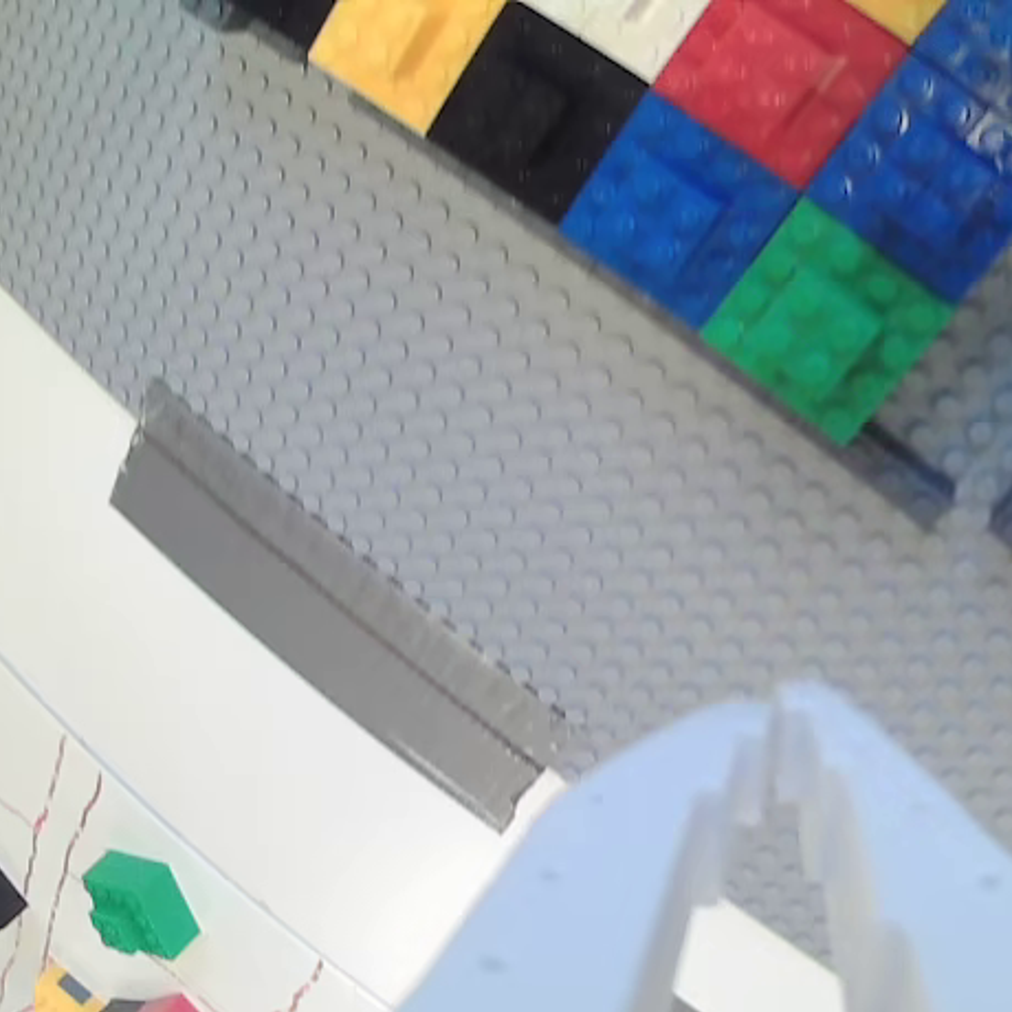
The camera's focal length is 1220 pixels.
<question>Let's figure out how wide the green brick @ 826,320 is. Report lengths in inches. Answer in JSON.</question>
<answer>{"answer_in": 1.2}</answer>
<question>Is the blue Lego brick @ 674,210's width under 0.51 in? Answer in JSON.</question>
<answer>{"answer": false}</answer>
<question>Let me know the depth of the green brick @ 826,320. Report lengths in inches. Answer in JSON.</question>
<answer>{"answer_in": 7.5}</answer>
